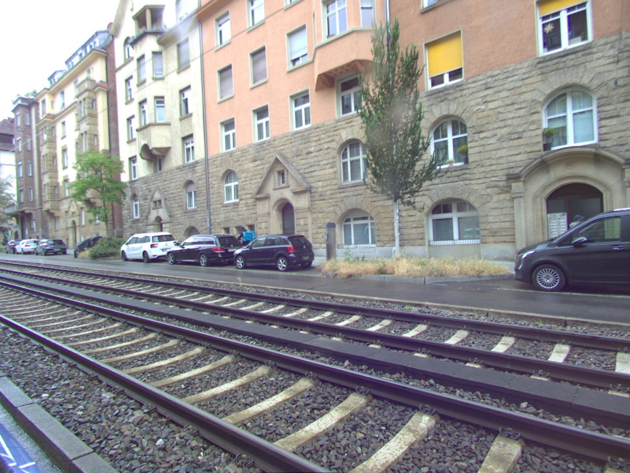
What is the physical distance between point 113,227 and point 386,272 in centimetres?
3260

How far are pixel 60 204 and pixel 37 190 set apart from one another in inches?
338

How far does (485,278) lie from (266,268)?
9.11m

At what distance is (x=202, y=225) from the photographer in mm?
26595

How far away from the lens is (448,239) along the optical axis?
16.4m

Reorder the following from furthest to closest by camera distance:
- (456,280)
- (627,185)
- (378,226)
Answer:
(378,226) > (627,185) > (456,280)

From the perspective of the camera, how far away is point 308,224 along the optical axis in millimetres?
20299

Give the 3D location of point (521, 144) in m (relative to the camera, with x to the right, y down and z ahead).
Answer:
(7.31, -3.18, 14.10)

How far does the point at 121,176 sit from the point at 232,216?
52.1ft

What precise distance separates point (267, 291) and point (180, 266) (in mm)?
11772

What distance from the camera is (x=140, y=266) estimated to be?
21.0m

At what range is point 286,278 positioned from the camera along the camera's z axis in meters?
13.7

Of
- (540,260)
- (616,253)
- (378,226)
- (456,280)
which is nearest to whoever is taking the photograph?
(616,253)

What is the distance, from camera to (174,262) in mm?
20354

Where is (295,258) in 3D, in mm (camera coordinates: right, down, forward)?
(-793, 849, 15415)

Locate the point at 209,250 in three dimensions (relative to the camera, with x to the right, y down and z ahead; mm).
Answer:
(-4957, 612, 18269)

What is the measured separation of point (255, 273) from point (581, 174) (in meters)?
12.0

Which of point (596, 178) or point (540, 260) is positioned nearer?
point (540, 260)

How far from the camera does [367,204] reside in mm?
18221

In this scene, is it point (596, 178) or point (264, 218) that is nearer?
point (596, 178)

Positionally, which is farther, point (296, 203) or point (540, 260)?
point (296, 203)

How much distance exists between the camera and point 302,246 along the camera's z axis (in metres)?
15.6

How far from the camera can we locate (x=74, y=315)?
8.18 m
